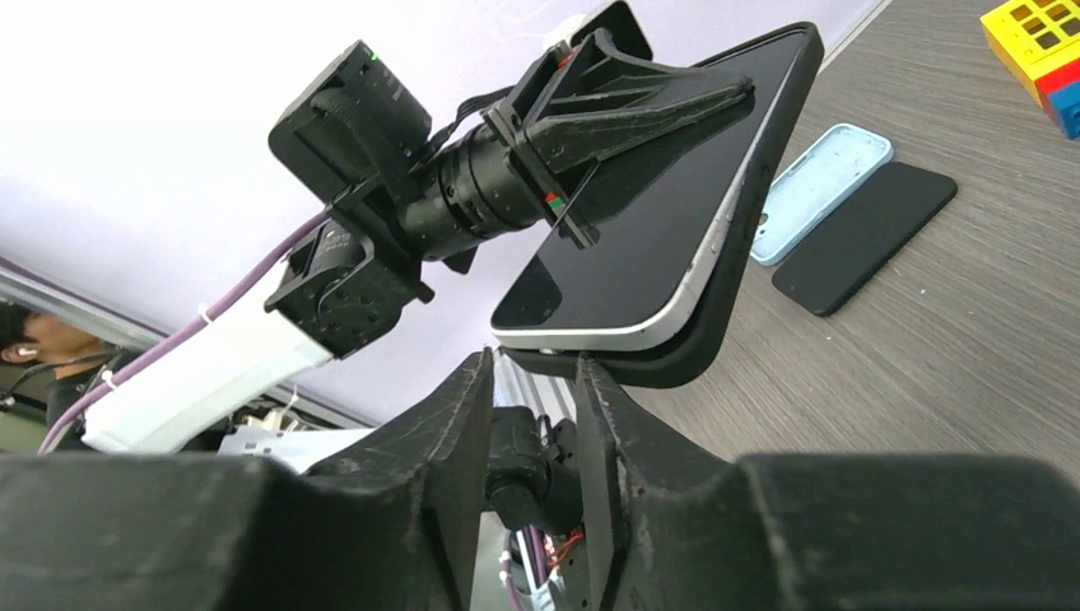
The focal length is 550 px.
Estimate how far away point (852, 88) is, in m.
0.56
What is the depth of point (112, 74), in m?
0.53
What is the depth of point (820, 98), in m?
0.59
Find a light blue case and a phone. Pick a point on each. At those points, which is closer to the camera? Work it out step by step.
Light blue case: at (831, 171), depth ~ 52.0 cm
Phone: at (834, 261), depth ~ 46.5 cm
Comparison: 46.5 < 52.0
Closer to the camera: phone
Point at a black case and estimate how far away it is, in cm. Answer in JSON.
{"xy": [665, 365], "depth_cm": 14.2}
